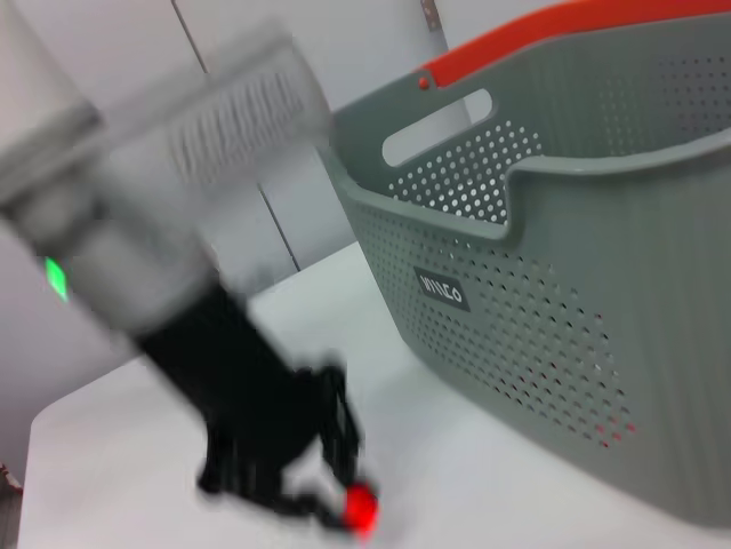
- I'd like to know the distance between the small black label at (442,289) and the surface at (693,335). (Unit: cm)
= 16.5
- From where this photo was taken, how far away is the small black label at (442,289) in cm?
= 40.6
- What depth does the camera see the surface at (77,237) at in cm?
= 28.9
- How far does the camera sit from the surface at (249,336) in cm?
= 33.3
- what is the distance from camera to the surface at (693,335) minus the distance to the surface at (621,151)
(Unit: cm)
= -32.4
